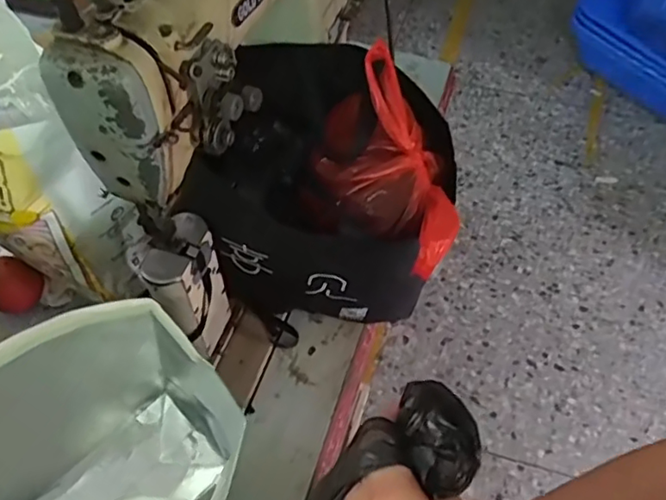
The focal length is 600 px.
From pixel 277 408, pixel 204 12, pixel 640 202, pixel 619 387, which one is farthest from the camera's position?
pixel 640 202

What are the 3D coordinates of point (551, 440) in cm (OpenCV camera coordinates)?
(52.6, 45.7, 145.6)

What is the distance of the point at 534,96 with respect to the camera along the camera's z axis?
89.31 inches

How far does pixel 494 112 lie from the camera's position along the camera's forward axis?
215.4 centimetres

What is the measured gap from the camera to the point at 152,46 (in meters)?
0.410

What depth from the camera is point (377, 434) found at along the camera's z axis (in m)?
0.299

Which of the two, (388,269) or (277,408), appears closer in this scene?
(388,269)

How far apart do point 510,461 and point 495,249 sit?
63.5cm

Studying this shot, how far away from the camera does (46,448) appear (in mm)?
601

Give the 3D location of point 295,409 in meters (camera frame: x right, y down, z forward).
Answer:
(-0.042, 0.181, 0.683)

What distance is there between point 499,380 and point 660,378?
0.427m

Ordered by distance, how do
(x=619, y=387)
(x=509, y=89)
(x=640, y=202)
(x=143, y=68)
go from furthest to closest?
(x=509, y=89) > (x=640, y=202) > (x=619, y=387) > (x=143, y=68)

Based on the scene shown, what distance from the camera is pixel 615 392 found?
60.89 inches

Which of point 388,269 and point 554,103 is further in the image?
point 554,103

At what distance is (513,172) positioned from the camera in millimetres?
1996

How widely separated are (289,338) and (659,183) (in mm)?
1795

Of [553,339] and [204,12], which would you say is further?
[553,339]

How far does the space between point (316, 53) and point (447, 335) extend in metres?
1.075

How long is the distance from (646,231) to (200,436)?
5.585 feet

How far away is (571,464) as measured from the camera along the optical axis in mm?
1418

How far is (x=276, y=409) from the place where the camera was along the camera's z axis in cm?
68.0

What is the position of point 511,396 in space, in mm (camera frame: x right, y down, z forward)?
(448, 369, 1519)

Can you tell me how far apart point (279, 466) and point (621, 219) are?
1.666m
